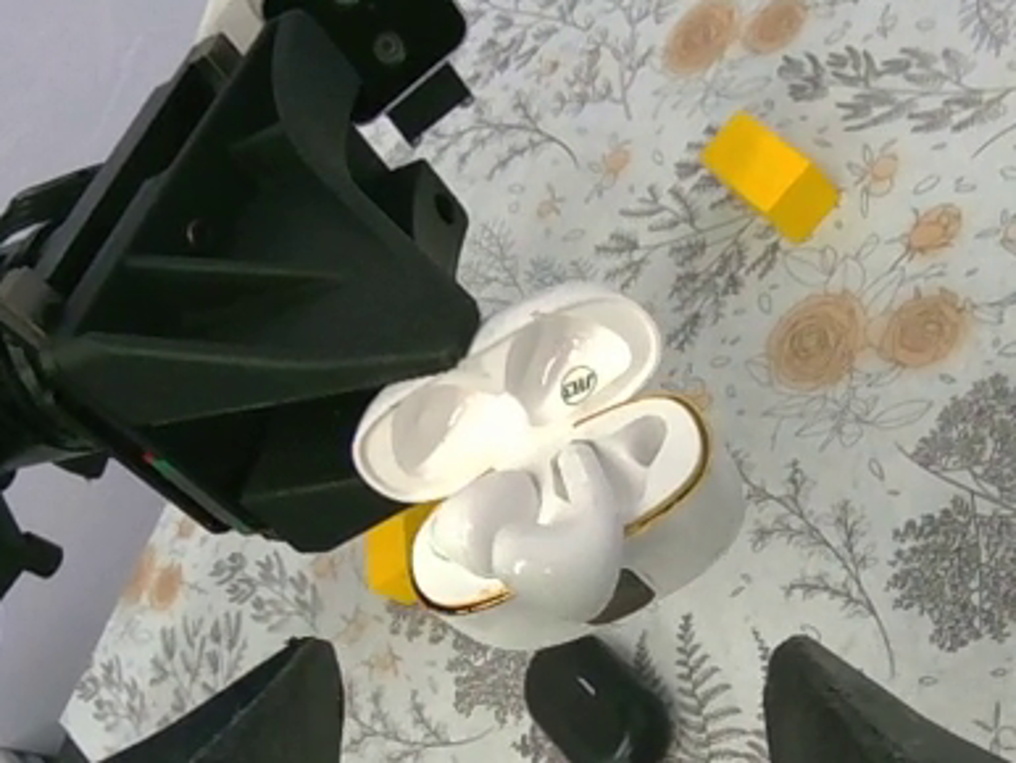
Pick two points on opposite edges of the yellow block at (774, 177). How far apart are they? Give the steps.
Physical size ≈ 5.5 cm
Edges: (720, 129), (822, 220)
Size in pixels = √((822 - 720)² + (220 - 129)²) = 137 px
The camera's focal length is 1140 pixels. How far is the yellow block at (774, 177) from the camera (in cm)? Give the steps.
Depth = focal length × physical size / size in pixels = 1140 × 5.5 / 137 = 45.8 cm
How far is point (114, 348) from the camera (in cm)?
19.8
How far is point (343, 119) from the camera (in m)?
0.24
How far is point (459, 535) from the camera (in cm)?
17.5
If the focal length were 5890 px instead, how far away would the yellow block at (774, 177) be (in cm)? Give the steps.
Depth = focal length × physical size / size in pixels = 5890 × 5.5 / 137 = 236.5 cm
